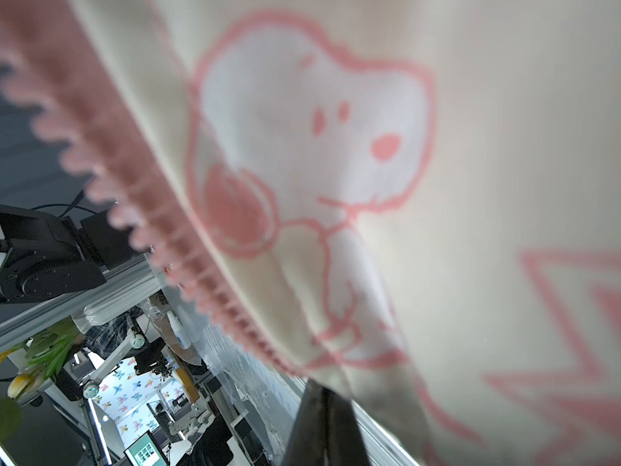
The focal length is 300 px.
Q1. Give me the depth of the spot at pixel (97, 279). (in inches)
A1. 13.9

Q2. From where this photo was taken, how far away is the spot at pixel (295, 447)? (in inches)
A2. 2.8

Q3. How far is the spot at pixel (327, 453) from me, looking through this camera? (in inches)
A3. 2.7

Q4. is the spot at pixel (66, 301) behind the spot at pixel (3, 123) depth-wise
A4. yes

Q5. How far from the camera would you say the spot at pixel (360, 442) is? (in inches)
A5. 2.8

